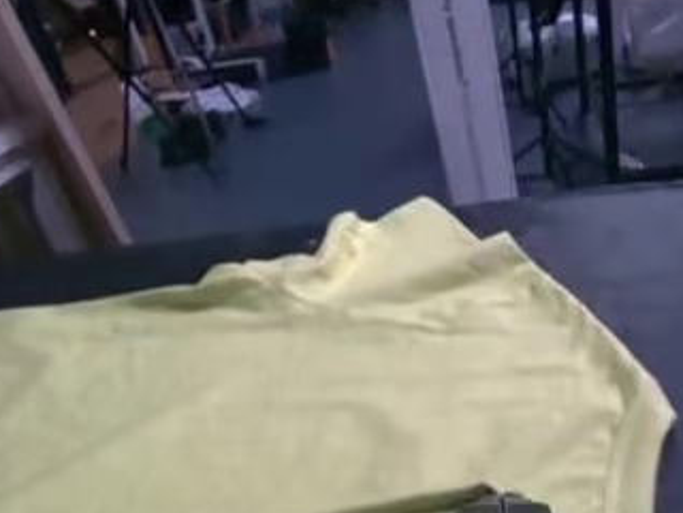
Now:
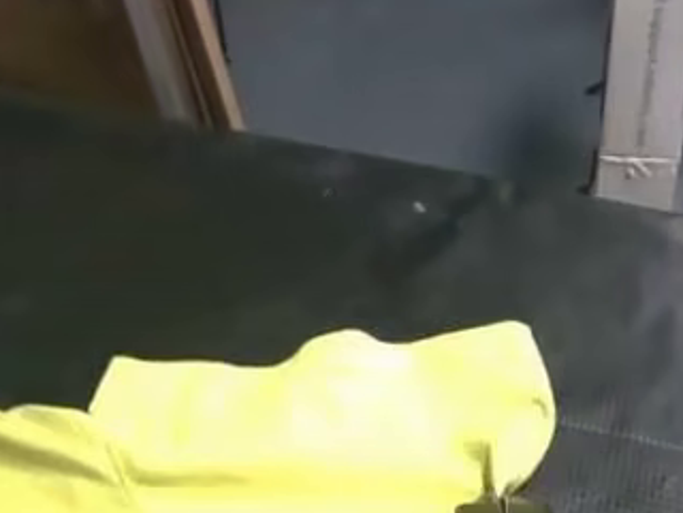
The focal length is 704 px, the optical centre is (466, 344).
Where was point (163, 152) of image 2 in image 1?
[127, 255]
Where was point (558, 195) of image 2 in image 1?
[398, 209]
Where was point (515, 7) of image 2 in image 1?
[370, 163]
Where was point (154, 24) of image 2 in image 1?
[65, 228]
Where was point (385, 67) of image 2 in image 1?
hidden
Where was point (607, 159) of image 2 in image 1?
hidden
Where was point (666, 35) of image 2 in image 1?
[479, 134]
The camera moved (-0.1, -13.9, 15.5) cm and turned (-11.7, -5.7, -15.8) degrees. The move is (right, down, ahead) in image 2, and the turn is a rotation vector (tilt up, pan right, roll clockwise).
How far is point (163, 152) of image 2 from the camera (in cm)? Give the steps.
Match in image 1: (127, 255)
Lens distortion: small
Corrected for the turn = (127, 255) rotated by (11.7, 5.7, 15.8) degrees = (249, 28)
Disparity in y = 28 - 152 = -124 px
Pixels from centre = 28 - 344 = -316 px
Depth = (focal length * move down - pixels from centre * move ahead) / disparity = (704 * (-13.9) - (-316) * 15.5) / (-124) = (-9785.6 - (-4898)) / (-124) = -4887.6 / (-124) = 39.4 cm
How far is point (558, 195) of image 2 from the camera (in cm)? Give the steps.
Match in image 1: (398, 209)
Lens distortion: small
Corrected for the turn = (398, 209) rotated by (11.7, 5.7, 15.8) degrees = (528, 49)
Disparity in y = 49 - 195 = -146 px
Pixels from centre = 49 - 344 = -295 px
Depth = (focal length * move down - pixels from centre * move ahead) / disparity = (704 * (-13.9) - (-295) * 15.5) / (-146) = (-9785.6 - (-4572.5)) / (-146) = -5213.1 / (-146) = 35.7 cm
